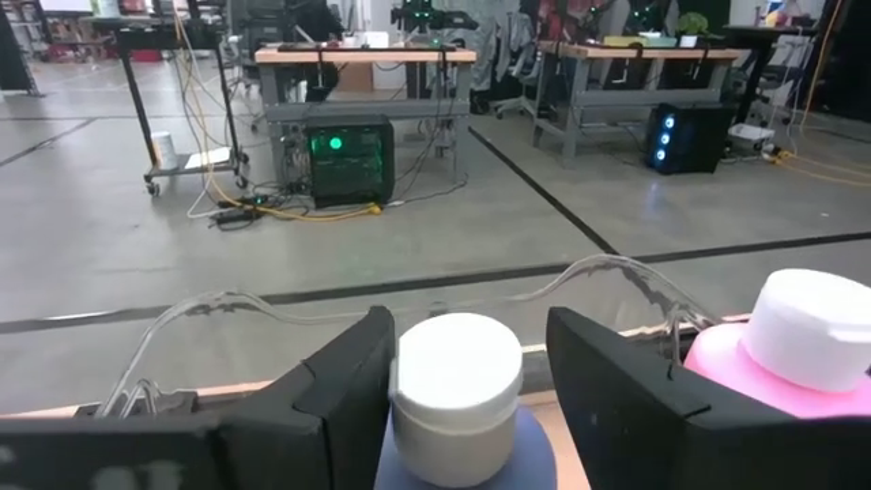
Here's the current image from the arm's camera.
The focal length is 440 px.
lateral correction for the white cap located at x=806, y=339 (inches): 3 to the right
